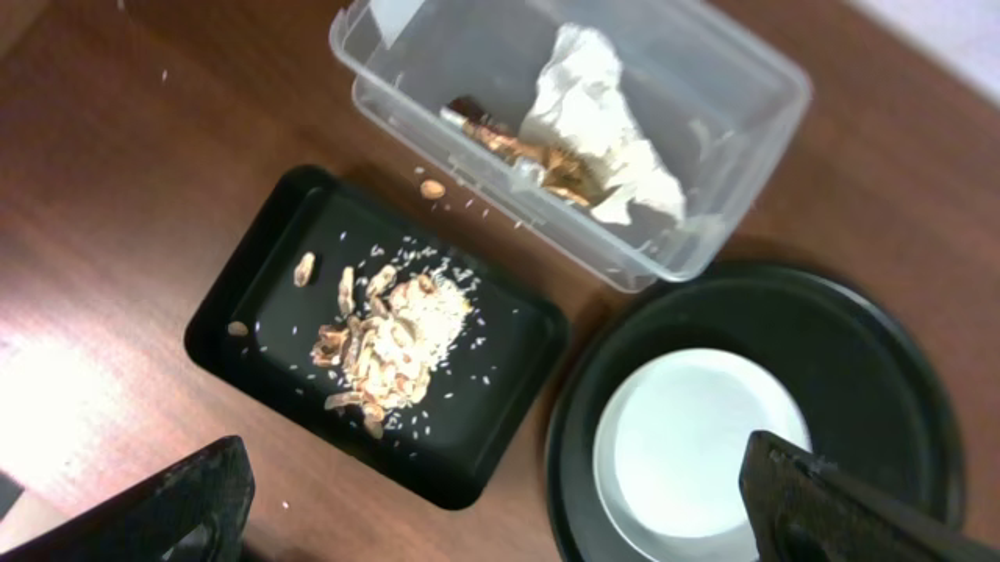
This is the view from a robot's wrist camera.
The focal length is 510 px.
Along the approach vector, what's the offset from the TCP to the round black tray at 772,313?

33.2 centimetres

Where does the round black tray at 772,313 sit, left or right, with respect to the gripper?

Right

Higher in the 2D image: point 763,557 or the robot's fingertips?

The robot's fingertips

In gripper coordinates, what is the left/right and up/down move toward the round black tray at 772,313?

Right by 24.8 centimetres, down by 15.6 centimetres

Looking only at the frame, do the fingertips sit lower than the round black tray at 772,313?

Yes

